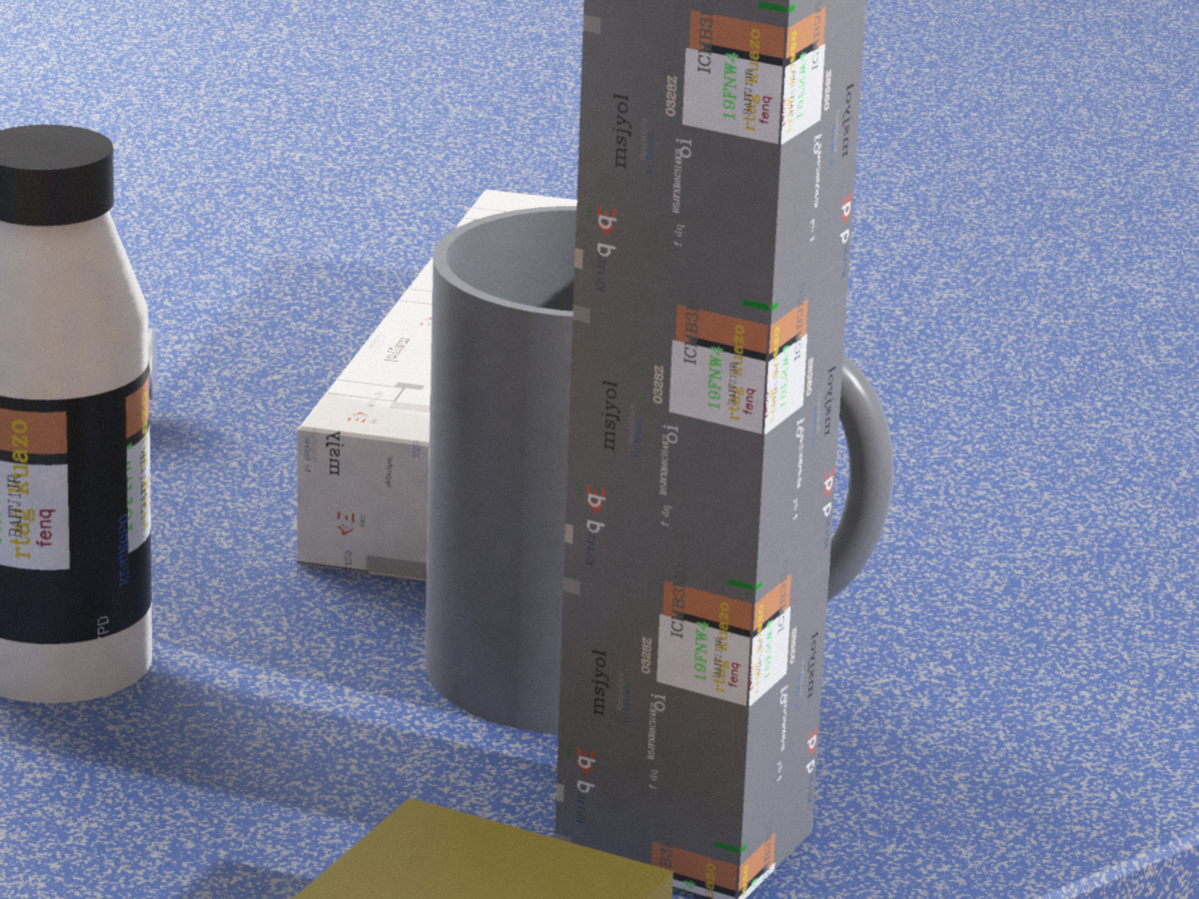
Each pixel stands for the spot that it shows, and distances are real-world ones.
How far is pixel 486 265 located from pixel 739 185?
153 millimetres

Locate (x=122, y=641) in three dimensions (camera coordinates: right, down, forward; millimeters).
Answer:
(-109, 44, 883)

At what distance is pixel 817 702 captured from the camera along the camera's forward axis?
82.2 centimetres

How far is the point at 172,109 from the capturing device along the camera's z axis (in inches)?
49.68

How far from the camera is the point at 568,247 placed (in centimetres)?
89.8

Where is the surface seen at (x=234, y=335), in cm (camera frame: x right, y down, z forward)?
(-10.2, -3.2, 108.6)

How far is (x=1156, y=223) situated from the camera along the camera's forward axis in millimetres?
1196

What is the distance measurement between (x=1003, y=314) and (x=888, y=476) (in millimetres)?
261

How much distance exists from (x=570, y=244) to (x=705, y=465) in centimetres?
13.8

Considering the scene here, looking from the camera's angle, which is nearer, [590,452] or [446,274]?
[590,452]

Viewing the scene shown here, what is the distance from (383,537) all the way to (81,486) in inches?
4.07

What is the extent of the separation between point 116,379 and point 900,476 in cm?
24.4

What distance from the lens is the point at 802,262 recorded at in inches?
29.97

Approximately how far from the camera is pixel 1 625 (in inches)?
34.42

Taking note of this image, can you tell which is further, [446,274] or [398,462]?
[398,462]

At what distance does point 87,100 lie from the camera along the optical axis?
49.89 inches

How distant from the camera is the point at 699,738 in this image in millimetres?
796

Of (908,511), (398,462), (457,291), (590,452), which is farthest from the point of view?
(908,511)

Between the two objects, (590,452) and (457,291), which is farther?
(457,291)

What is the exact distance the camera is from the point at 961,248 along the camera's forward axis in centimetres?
117.0

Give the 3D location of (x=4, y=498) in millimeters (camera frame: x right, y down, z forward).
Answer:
(-132, 11, 861)

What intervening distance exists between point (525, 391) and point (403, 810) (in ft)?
0.34

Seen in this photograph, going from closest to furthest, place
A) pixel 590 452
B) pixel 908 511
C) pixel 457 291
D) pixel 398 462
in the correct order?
pixel 590 452 < pixel 457 291 < pixel 398 462 < pixel 908 511
